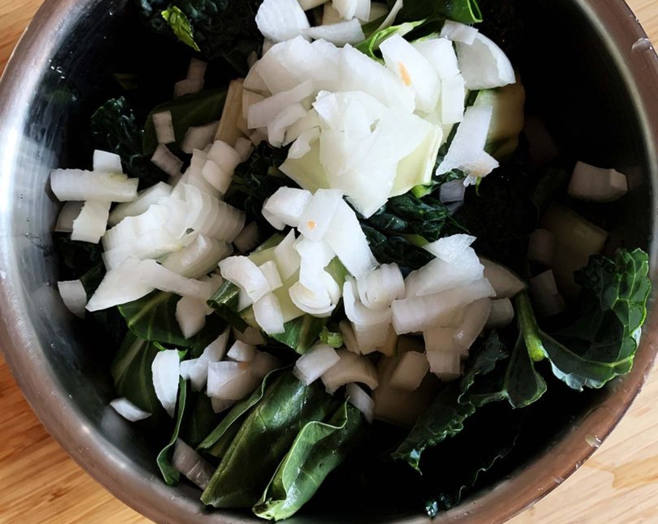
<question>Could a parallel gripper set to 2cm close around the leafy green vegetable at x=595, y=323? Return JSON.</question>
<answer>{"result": false}</answer>
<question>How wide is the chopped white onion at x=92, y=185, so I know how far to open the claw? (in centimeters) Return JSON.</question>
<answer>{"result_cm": 1.0}</answer>
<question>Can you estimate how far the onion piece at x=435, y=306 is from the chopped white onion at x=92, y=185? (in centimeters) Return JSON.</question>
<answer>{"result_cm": 12.2}</answer>
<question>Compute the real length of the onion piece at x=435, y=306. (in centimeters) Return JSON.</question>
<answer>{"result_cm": 3.3}</answer>
